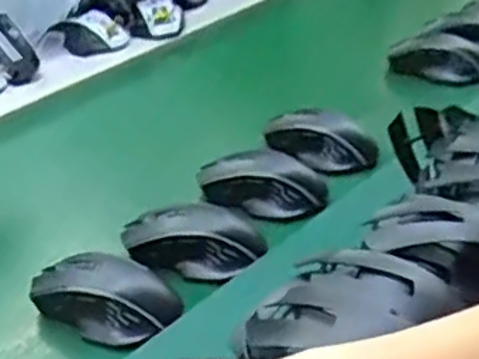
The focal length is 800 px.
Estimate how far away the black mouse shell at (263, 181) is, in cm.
73.1
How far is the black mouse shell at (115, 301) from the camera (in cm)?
60.2
